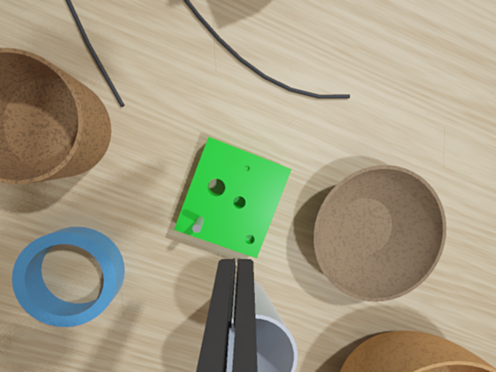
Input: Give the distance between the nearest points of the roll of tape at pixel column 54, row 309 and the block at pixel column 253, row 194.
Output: 3 in
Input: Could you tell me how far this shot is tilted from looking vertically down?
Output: 7°
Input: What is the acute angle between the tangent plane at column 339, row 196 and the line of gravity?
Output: 46°
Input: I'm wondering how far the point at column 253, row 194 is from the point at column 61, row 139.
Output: 8 in
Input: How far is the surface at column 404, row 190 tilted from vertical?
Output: 47°
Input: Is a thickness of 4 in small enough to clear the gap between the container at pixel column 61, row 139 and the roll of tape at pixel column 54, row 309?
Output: No
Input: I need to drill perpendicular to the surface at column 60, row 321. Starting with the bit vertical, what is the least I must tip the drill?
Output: 0°
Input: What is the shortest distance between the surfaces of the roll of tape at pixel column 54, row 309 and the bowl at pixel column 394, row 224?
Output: 8 in
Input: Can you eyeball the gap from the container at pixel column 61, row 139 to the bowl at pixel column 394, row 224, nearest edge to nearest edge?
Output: 9 in
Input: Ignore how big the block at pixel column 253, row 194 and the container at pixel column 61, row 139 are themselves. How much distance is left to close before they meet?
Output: 4 in
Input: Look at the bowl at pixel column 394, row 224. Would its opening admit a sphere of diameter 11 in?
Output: No
